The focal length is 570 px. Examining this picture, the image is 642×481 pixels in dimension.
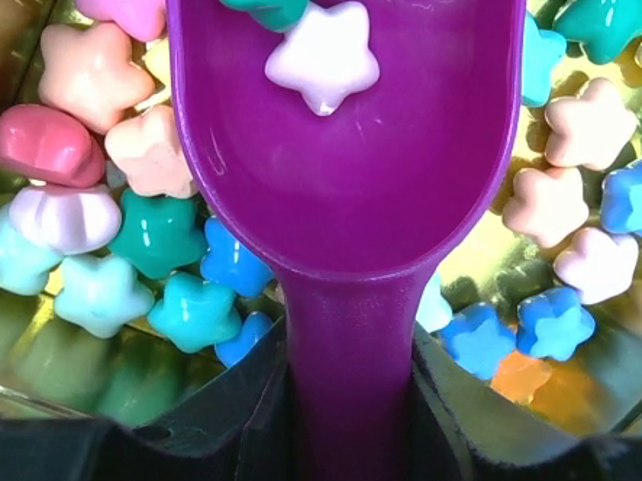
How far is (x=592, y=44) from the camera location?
13.3 centimetres

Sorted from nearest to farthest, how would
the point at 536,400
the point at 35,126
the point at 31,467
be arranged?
the point at 31,467
the point at 35,126
the point at 536,400

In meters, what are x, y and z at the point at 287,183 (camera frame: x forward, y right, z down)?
(0.109, -0.006, -0.011)

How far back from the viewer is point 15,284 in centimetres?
14.1

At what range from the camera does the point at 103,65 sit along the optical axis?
0.415 ft

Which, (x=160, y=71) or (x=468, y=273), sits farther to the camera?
(x=468, y=273)

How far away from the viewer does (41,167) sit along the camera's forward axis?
0.414ft

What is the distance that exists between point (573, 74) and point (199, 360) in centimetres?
12.8

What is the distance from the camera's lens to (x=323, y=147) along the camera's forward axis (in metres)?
0.111

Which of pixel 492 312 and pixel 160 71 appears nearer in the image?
pixel 160 71

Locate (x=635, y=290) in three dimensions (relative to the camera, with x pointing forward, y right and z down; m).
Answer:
(0.168, 0.097, 0.015)

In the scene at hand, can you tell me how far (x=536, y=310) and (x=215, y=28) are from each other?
0.382 feet

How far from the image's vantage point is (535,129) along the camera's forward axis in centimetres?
14.9

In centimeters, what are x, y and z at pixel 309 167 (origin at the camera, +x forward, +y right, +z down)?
(11.0, -0.2, -1.4)

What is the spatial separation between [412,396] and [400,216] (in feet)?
0.105

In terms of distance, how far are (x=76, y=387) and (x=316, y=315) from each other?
8.5 centimetres

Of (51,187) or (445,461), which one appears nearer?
(445,461)

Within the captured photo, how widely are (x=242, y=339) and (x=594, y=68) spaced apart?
11.6 cm

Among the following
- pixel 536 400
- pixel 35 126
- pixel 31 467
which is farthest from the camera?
pixel 536 400

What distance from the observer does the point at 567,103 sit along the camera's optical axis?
0.140 m

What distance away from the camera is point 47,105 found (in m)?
0.131

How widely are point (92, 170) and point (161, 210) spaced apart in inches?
0.69

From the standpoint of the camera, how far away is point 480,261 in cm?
16.6
